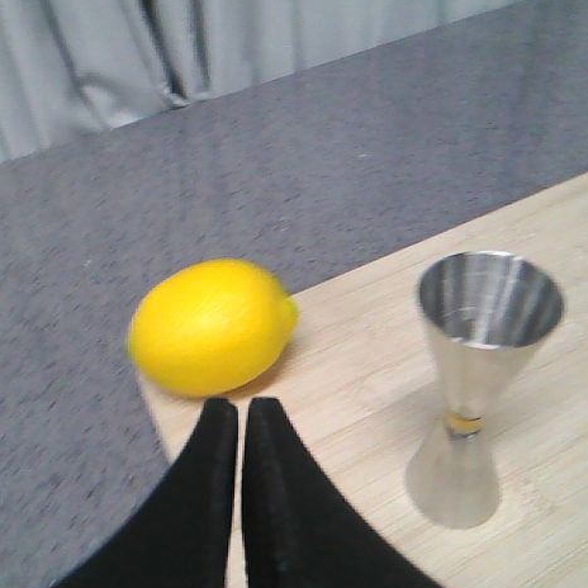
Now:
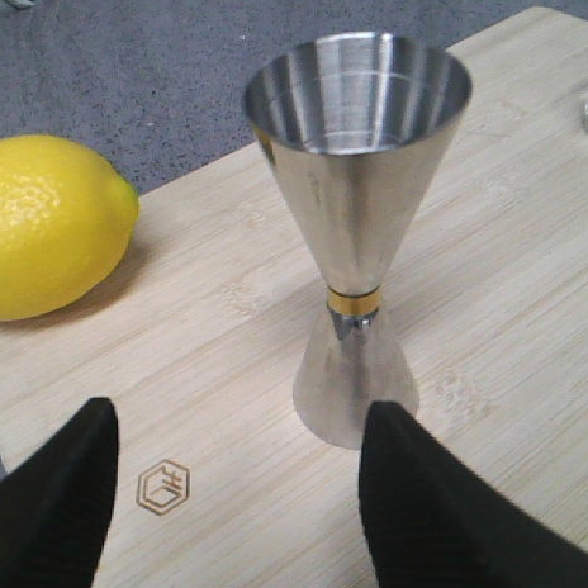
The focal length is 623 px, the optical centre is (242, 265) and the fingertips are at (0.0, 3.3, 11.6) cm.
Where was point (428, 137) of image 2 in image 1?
[535, 340]
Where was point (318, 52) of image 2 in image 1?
[467, 259]
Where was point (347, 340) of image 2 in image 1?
[456, 447]
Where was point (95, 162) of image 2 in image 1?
[271, 285]
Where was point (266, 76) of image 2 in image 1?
[431, 273]
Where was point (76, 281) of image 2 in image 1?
[249, 372]
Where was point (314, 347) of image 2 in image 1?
[427, 448]
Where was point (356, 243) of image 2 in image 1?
[475, 391]
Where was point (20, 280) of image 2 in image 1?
[215, 369]
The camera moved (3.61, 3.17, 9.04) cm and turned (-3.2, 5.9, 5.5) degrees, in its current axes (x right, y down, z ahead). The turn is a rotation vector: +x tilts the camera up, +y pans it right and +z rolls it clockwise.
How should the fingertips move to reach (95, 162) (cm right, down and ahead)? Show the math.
Match in image 1: (271, 285)
Lens distortion: small
Without the rotation = (271, 285) rotated by (3.2, -5.9, -5.5) degrees = (207, 250)
Disparity in x = 207 - 95 = 112 px
Pixels from centre = 207 - 242 = -35 px
Depth = (focal length * move right - pixels from centre * move ahead) / disparity = (623 * 3.61 - (-35) * 9.04) / 112 = (2249.03 - (-316.4)) / 112 = 2565.43 / 112 = 22.9 cm
Right of the camera = (x - centre x) * depth / focal length = (95 - 242) * 22.9 / 623 = -5.4 cm
Down from the camera = (y - centre y) * depth / focal length = (162 - 265) * 22.9 / 623 = -3.8 cm
From the fingertips = (right, down, depth) - fingertips = (-5.4, -3.8, 22.9) - (0.0, 3.3, 11.6) = (-5.4, -7.1, 11.3) cm
Would closing now pinch that exact spot? no
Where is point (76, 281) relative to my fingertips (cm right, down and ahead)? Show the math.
Match in image 1: (249, 372)
Lens distortion: small
Without the rotation = (249, 372) rotated by (3.2, -5.9, -5.5) degrees = (194, 339)
Disparity in x = 194 - 76 = 118 px
Pixels from centre = 194 - 242 = -48 px
Depth = (focal length * move right - pixels from centre * move ahead) / disparity = (623 * 3.61 - (-48) * 9.04) / 118 = (2249.03 - (-433.92)) / 118 = 2682.95 / 118 = 22.7 cm
Right of the camera = (x - centre x) * depth / focal length = (76 - 242) * 22.7 / 623 = -6.0 cm
Down from the camera = (y - centre y) * depth / focal length = (281 - 265) * 22.7 / 623 = 0.6 cm
From the fingertips = (right, down, depth) - fingertips = (-6.0, 0.6, 22.7) - (0.0, 3.3, 11.6) = (-6.0, -2.7, 11.1) cm
Would closing now pinch that exact spot? no
